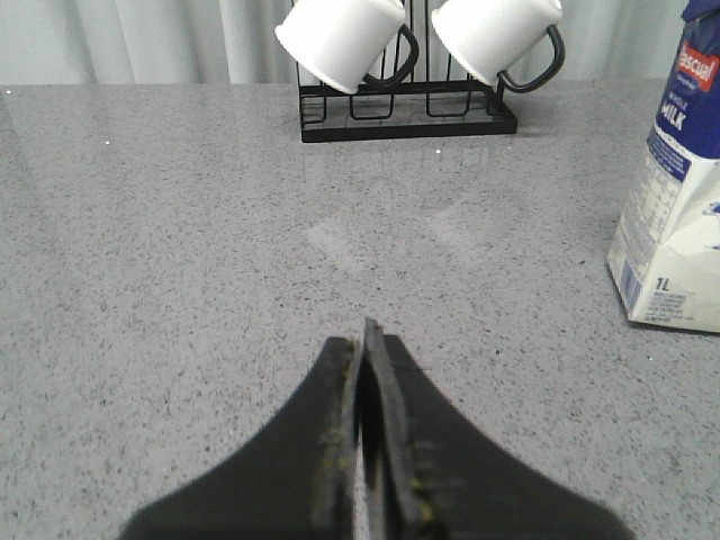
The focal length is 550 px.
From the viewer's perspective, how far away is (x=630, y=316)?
0.34 metres

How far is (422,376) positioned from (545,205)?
39.3 cm

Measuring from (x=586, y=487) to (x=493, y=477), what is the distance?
0.22m

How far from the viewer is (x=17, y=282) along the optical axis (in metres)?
0.38

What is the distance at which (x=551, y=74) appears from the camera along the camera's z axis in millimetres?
510

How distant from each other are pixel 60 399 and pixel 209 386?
7.7 centimetres

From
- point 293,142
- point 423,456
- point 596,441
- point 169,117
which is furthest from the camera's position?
point 169,117

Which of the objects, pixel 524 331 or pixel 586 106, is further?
pixel 586 106

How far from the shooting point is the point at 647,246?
31.8 centimetres

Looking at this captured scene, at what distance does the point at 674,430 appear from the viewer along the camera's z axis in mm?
278

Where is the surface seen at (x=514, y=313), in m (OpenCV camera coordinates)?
(0.097, 0.043, 0.351)

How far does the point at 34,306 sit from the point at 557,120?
52.5 cm

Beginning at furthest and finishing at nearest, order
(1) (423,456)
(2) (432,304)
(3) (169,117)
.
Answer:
(3) (169,117)
(2) (432,304)
(1) (423,456)

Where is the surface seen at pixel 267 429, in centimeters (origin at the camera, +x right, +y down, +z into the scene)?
(-1.3, 2.6, 7.9)

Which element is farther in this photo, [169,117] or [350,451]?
[169,117]

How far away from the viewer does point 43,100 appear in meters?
0.66

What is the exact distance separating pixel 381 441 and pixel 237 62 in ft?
2.24

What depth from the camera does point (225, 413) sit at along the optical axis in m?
0.29

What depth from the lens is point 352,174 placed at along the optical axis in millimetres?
505

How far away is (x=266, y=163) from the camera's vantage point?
1.721 ft

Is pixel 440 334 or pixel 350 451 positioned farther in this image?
pixel 440 334

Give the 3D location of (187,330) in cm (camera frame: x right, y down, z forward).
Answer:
(-10.6, 5.2, 33.8)

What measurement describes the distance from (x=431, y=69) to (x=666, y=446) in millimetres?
563
